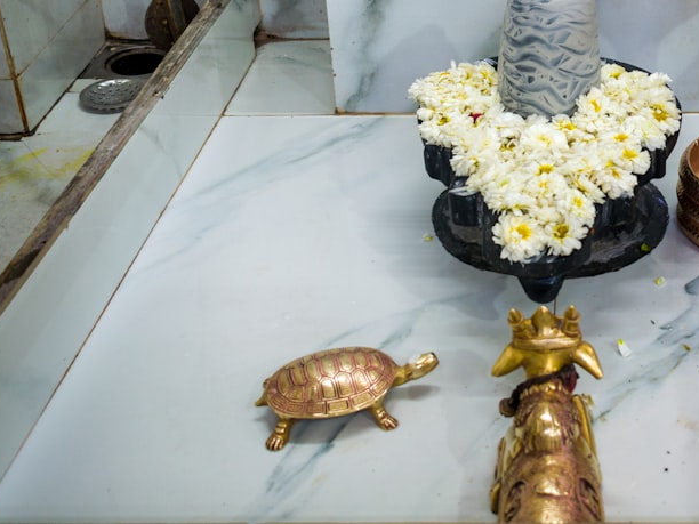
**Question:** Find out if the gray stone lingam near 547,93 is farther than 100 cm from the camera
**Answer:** yes

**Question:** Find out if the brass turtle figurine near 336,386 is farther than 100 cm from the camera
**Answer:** yes

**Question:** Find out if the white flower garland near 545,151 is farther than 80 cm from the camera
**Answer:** yes

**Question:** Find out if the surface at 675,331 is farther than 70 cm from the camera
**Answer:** yes

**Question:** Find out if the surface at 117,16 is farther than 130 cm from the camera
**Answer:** yes

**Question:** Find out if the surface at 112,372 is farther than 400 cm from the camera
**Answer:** no

